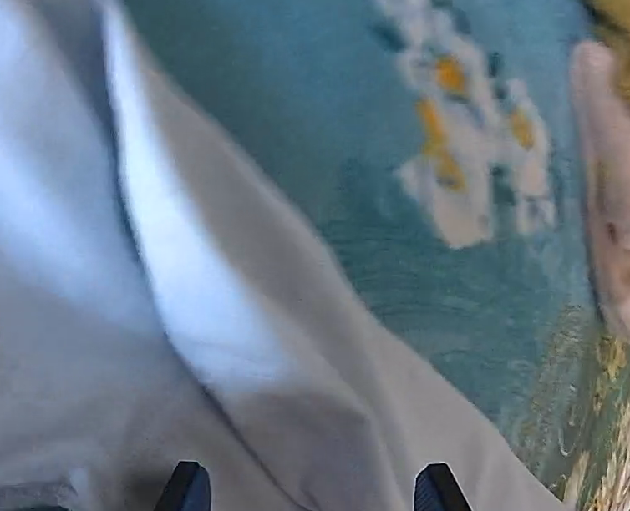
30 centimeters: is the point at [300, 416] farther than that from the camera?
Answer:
No.
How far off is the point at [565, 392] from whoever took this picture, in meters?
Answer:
0.354 meters.
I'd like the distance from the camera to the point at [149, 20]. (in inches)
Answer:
4.9 inches.
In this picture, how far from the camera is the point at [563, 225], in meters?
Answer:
0.331 meters.
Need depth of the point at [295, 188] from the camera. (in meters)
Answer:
0.162 meters.
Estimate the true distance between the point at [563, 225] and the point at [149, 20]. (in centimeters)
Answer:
30.2 centimeters.
